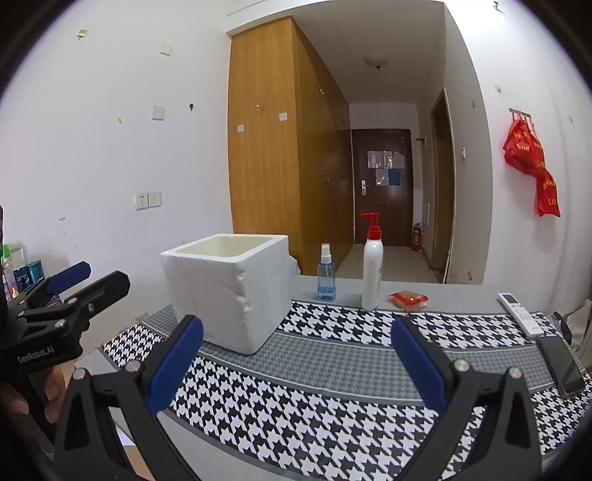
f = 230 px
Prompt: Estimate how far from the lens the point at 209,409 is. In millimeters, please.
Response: 220 millimeters from the camera.

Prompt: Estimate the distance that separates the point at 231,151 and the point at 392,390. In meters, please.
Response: My estimate is 1.79 meters.

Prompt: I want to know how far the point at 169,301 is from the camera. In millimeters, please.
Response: The depth is 1204 millimeters.

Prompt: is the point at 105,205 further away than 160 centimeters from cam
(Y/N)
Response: N

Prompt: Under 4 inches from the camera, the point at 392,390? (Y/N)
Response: N

